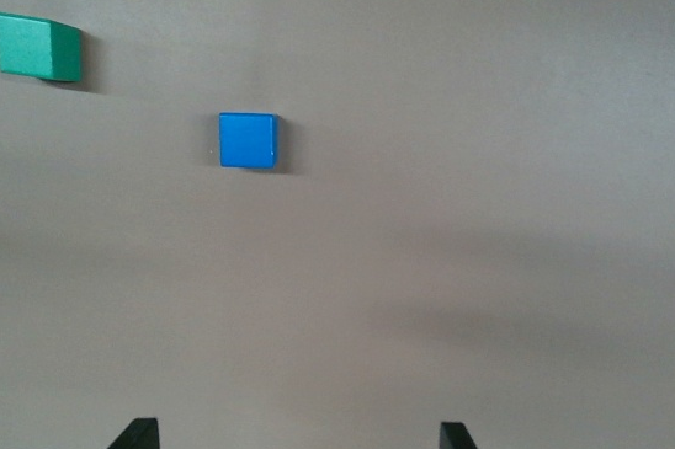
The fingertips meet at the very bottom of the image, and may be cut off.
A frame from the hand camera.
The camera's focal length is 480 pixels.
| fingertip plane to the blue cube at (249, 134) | 301 mm |
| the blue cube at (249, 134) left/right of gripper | Left |
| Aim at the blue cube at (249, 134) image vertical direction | Up |
